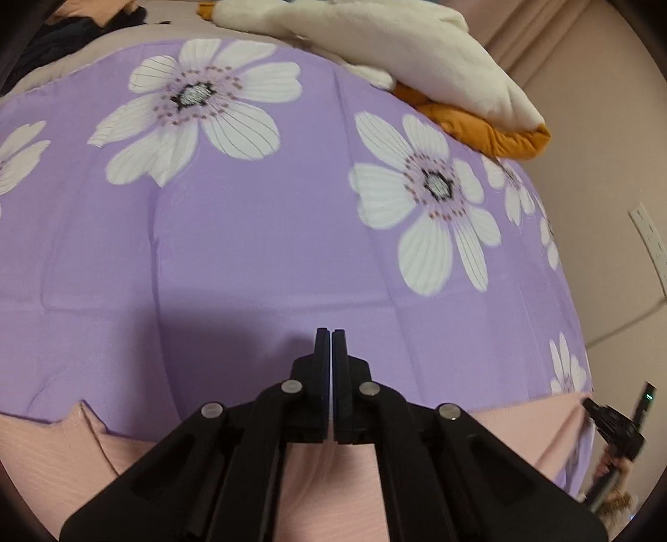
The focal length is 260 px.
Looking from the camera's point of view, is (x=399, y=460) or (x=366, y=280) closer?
(x=399, y=460)

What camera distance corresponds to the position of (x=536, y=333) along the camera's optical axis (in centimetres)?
28.3

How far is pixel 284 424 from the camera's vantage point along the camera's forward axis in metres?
0.06

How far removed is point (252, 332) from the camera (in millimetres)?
139

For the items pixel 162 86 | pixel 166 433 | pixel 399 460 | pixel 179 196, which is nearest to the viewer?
pixel 399 460

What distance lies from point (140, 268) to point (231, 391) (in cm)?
9.1

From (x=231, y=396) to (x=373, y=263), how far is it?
14.2 cm

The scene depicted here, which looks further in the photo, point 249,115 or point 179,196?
point 249,115

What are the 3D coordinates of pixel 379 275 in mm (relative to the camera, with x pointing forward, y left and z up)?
(202, -35, -2)

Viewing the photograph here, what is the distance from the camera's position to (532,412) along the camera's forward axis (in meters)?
0.20

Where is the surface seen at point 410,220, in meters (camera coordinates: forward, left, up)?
(0.241, -0.075, 0.051)

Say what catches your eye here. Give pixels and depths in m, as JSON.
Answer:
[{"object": "purple flowered sheet", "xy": [250, 259], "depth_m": 0.160}]

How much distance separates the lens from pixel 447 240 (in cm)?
24.8

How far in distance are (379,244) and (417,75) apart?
13.14 inches

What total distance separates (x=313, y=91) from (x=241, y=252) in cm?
20.8

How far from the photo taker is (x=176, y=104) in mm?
180

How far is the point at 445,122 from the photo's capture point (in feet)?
1.18

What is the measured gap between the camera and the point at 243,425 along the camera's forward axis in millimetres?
63
